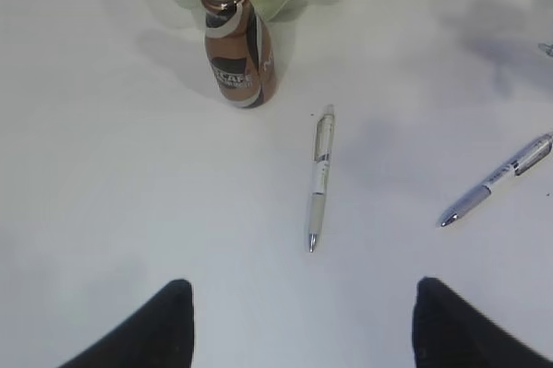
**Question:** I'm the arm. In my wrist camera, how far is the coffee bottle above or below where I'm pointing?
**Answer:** 58 mm up.

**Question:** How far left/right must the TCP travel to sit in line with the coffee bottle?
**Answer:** About 49 mm to the left.

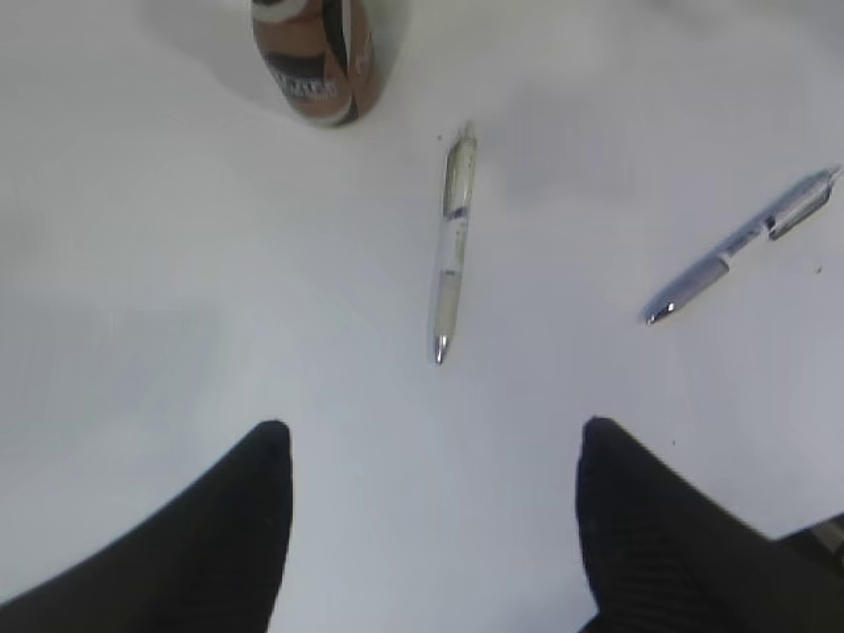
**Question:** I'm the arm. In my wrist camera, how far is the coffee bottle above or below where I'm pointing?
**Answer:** 74 mm up.

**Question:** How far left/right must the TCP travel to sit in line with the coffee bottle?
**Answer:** About 54 mm to the left.

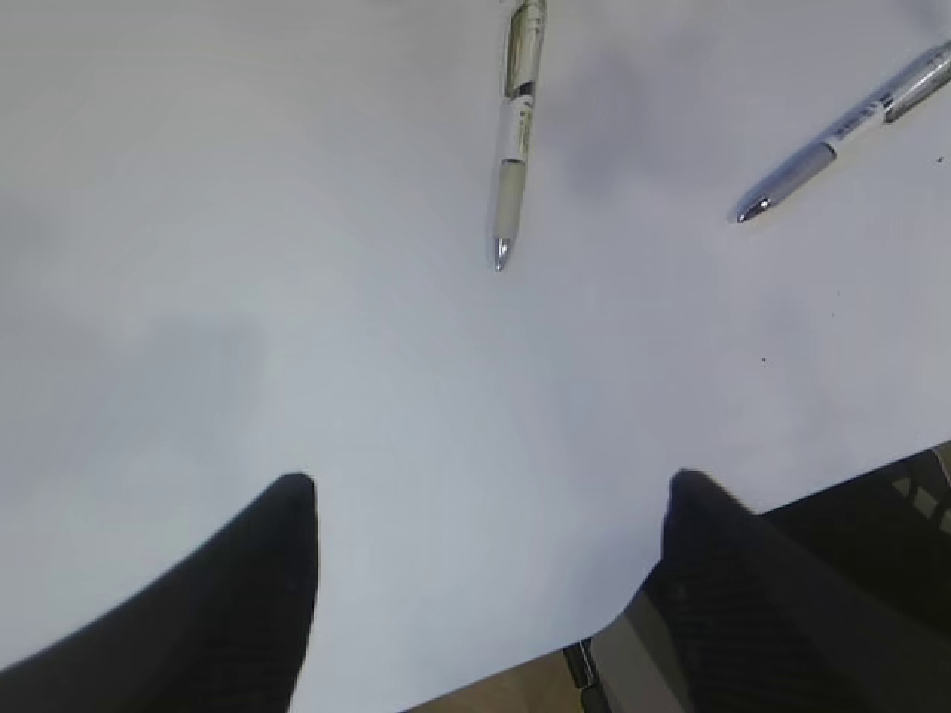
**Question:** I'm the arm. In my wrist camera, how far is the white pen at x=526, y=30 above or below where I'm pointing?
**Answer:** 82 mm up.

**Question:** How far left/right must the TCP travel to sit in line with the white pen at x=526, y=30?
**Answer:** About 21 mm to the right.

